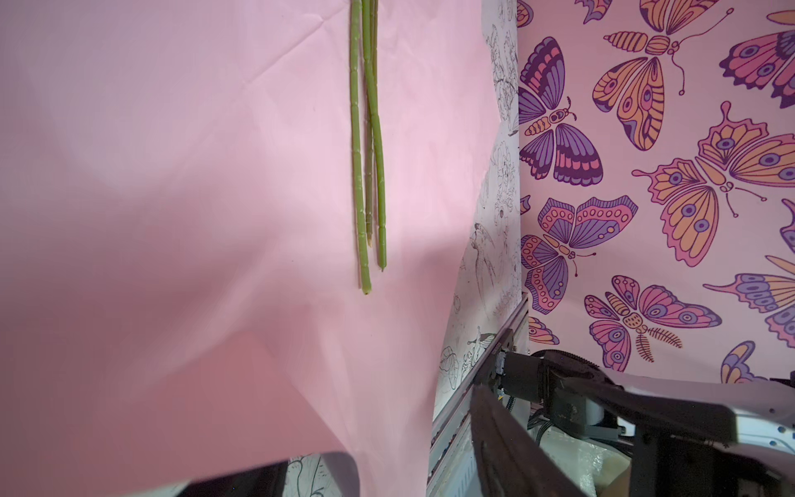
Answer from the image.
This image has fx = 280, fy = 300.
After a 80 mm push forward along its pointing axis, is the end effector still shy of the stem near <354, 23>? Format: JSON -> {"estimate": true}
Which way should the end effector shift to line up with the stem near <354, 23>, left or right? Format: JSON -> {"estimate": "left"}
